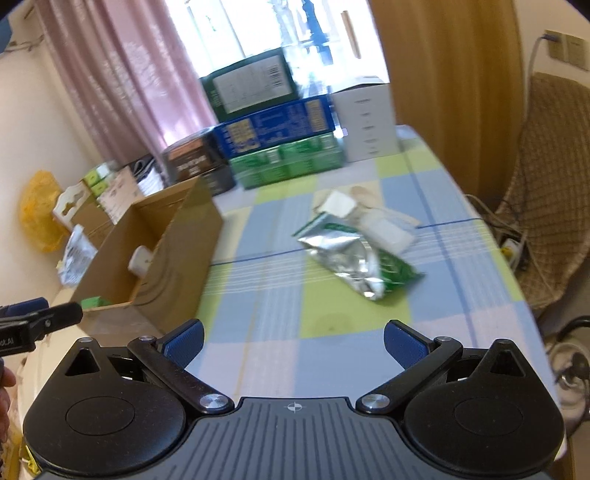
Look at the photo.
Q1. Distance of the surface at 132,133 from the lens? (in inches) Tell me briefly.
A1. Along the camera's viewing axis, the surface at 132,133 is 61.0 inches out.

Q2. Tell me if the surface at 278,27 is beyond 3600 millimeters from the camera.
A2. No

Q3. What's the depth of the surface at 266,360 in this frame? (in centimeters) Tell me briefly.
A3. The distance from the camera to the surface at 266,360 is 34.3 centimeters.

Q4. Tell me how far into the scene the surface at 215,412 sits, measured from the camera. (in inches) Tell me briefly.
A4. The surface at 215,412 sits 2.1 inches from the camera.

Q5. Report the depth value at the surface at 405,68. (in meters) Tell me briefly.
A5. Seen from the camera, the surface at 405,68 lies at a depth of 0.590 meters.

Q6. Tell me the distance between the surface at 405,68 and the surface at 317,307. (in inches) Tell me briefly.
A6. From the surface at 405,68 to the surface at 317,307 it is 27.0 inches.

